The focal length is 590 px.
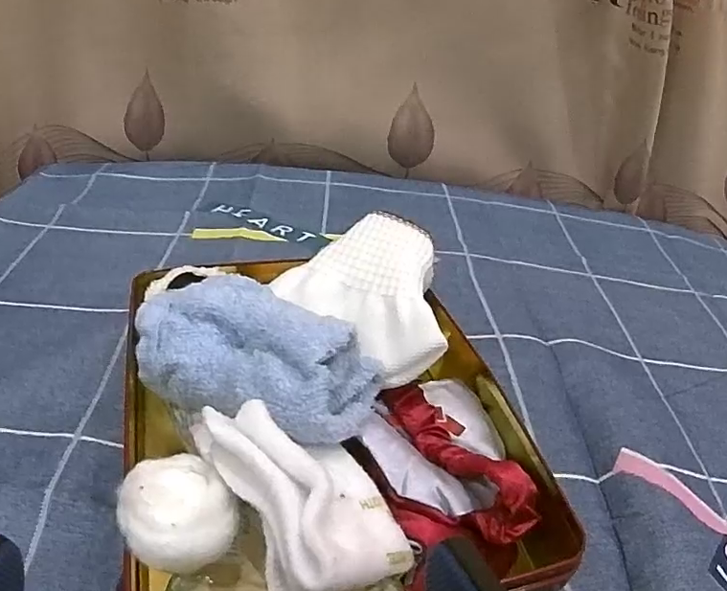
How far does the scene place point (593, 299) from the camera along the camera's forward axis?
48.0 cm

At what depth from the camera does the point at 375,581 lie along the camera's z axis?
0.183 meters

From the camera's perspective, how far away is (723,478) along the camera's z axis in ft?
1.020

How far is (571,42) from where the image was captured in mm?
571

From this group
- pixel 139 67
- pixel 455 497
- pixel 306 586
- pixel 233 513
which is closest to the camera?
pixel 306 586

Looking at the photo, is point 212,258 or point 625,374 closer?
point 625,374

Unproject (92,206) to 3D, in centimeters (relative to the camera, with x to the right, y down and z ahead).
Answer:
(-25.5, -9.2, 51.9)

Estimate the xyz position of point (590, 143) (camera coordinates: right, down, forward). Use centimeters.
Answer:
(26.7, -17.7, 62.9)

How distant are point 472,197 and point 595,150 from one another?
6.59 inches

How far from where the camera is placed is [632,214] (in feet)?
2.188

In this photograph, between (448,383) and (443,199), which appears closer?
(448,383)

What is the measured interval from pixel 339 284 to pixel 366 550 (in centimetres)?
13.7

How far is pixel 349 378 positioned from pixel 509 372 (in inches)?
6.61

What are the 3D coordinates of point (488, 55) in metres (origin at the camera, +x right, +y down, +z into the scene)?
(0.142, -0.253, 0.580)

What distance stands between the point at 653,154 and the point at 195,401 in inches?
24.07

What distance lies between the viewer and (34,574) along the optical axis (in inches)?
7.91

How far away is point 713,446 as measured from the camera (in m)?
0.337

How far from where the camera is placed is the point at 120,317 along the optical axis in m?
0.376

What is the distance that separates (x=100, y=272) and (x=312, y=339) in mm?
278

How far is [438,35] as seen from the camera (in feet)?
1.863

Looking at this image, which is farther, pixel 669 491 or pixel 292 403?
pixel 669 491

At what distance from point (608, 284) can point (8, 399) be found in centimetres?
48.9

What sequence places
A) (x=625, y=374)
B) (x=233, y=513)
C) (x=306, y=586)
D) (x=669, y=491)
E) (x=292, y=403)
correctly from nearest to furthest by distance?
(x=306, y=586) < (x=233, y=513) < (x=292, y=403) < (x=669, y=491) < (x=625, y=374)
